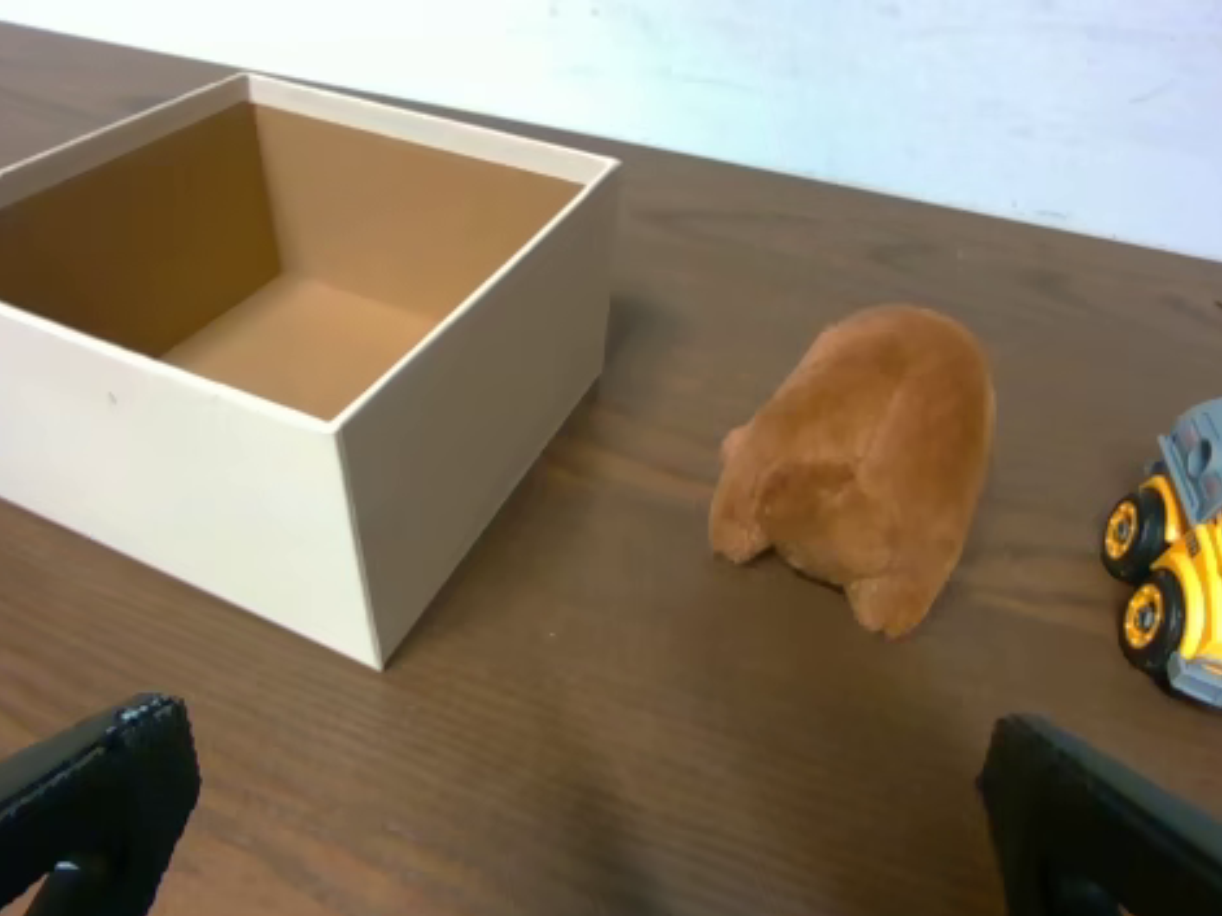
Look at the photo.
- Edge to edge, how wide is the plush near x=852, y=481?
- Somewhere near 7.5 centimeters.
